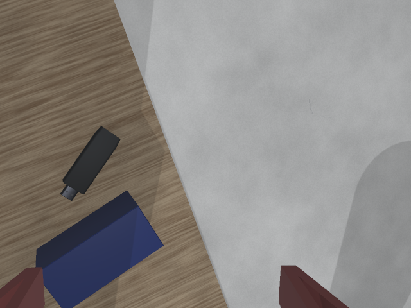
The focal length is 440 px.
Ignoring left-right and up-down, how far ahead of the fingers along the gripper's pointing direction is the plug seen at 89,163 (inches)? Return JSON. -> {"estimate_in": 5}
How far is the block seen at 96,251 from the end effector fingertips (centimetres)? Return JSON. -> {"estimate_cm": 11}
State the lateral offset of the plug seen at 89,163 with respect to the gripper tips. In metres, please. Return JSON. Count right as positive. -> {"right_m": -0.04}
